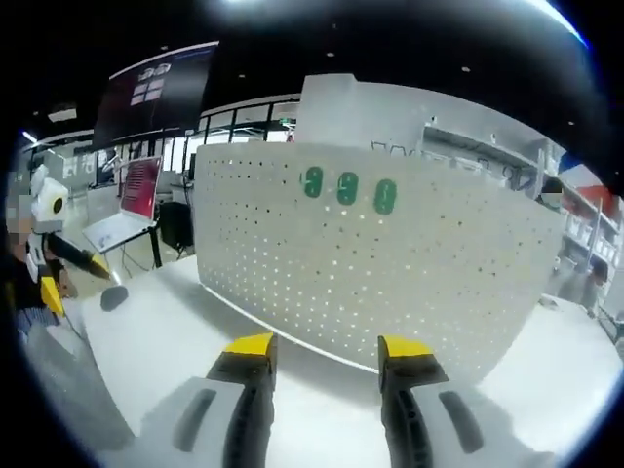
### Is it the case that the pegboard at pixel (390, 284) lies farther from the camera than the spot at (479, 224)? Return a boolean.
True

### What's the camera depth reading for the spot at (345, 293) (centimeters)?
From where the picture was taken, the spot at (345, 293) is about 31.4 cm away.

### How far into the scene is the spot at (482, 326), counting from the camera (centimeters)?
The estimated depth of the spot at (482, 326) from the camera is 23.4 cm.

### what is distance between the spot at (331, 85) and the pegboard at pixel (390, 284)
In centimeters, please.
The Euclidean distance from the spot at (331, 85) to the pegboard at pixel (390, 284) measures 302.8 cm.

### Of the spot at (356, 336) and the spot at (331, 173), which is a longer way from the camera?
Between the spot at (356, 336) and the spot at (331, 173), the greater distance from the camera belongs to the spot at (356, 336).

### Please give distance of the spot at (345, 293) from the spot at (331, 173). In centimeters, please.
Going straight from the spot at (345, 293) to the spot at (331, 173) covers 18.2 cm.

